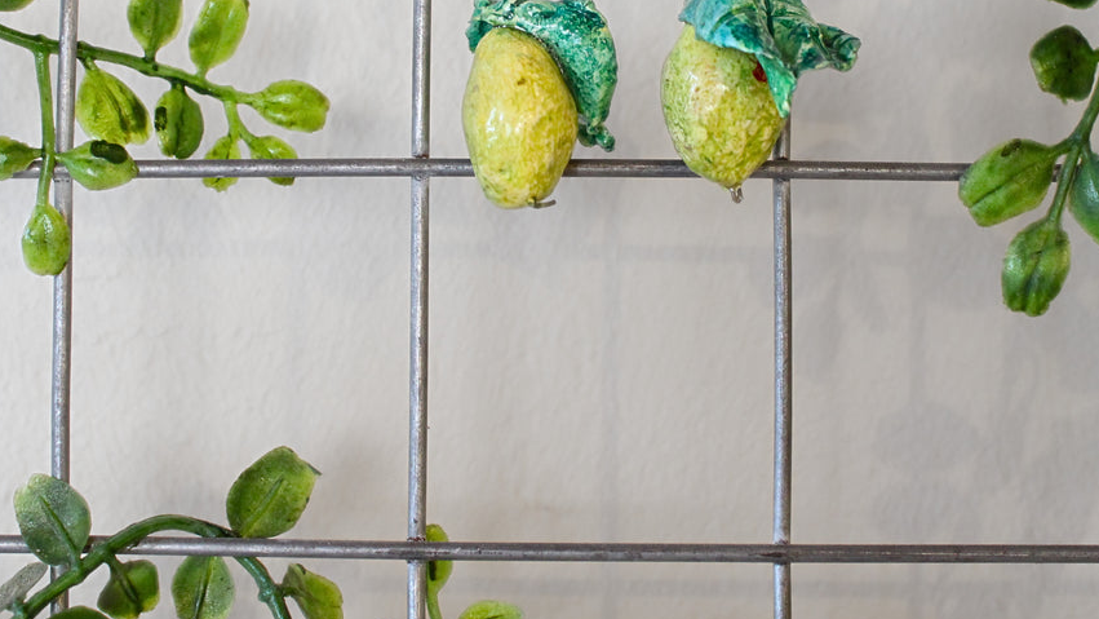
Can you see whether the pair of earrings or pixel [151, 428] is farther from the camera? pixel [151, 428]
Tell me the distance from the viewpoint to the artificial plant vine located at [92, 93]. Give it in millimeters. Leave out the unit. 259
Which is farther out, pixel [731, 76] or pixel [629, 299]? pixel [629, 299]
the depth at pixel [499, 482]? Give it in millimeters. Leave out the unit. 279
